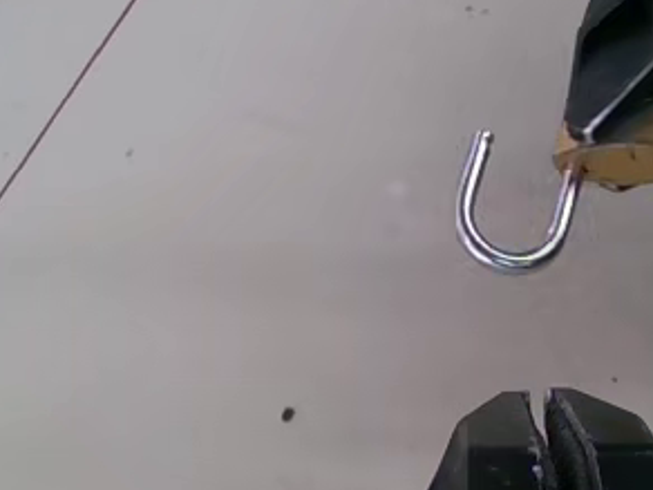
Operator: distance camera the point at (10,164)
(Unit: mm) Roughly is fine. Leave out the unit.
Robot: 251
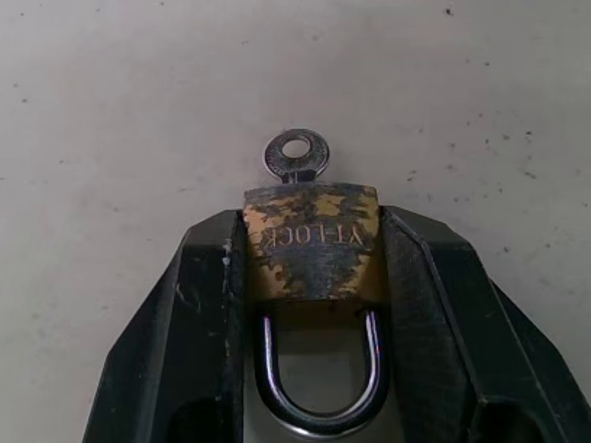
Operator: distance camera the brass padlock seen at (315,248)
(Unit: mm) Roughly is fine. Leave out the unit.
Robot: 90
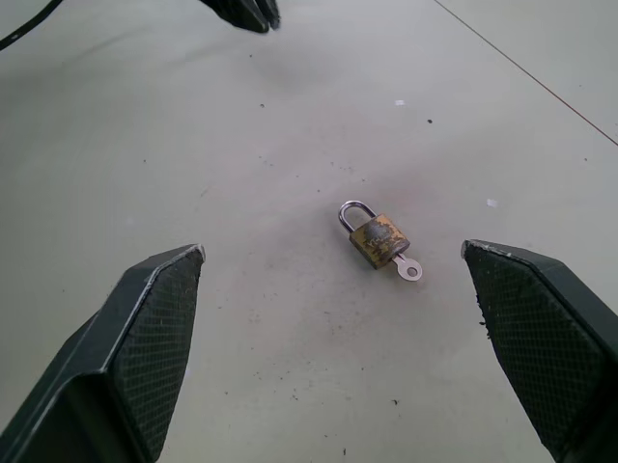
Operator: distance camera the key seen at (408,270)
(Unit: mm) Roughly is fine. Leave out the unit.
Robot: 202
